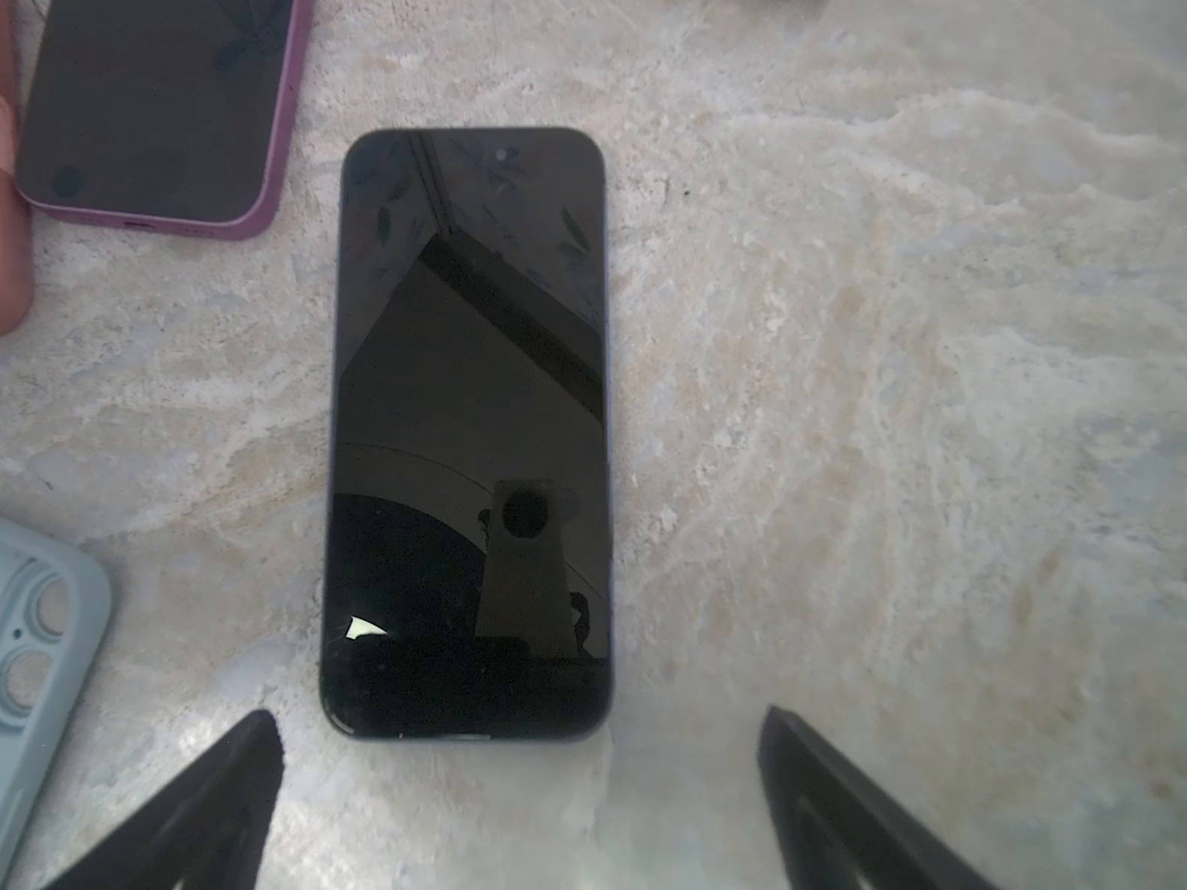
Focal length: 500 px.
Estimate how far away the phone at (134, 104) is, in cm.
14.0
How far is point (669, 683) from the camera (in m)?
0.128
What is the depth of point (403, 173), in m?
0.138
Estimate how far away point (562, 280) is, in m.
0.134
